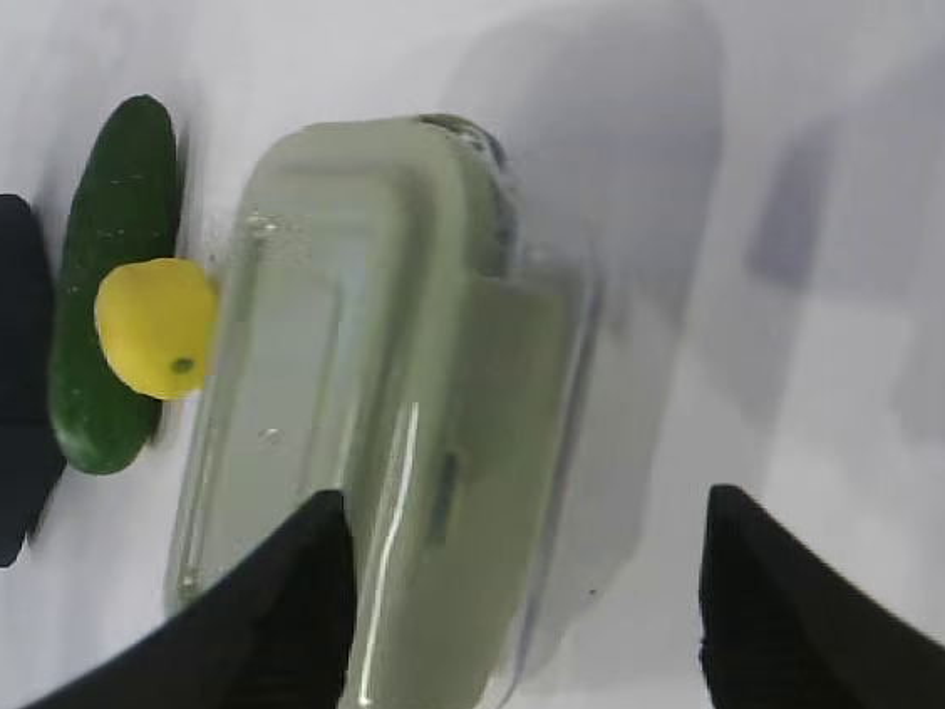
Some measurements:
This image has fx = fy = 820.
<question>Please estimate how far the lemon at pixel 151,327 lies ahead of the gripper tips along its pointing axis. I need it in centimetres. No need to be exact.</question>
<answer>19 cm</answer>
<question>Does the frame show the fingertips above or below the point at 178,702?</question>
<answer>above</answer>
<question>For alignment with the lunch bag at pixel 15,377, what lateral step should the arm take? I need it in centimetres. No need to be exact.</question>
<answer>left by 26 cm</answer>
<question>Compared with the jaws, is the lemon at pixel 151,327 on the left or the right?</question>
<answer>left</answer>
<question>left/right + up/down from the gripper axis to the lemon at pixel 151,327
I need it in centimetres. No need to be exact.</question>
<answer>left by 13 cm / down by 4 cm</answer>
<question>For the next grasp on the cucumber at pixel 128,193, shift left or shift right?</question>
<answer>left</answer>
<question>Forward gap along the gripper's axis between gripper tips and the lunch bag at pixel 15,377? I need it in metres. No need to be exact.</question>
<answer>0.30 m</answer>
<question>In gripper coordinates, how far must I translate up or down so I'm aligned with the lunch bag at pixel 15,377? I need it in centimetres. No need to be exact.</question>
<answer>down by 11 cm</answer>
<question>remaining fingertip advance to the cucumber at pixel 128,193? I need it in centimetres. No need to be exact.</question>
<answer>27 cm</answer>
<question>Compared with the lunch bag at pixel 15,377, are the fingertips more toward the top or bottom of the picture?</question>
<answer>bottom</answer>
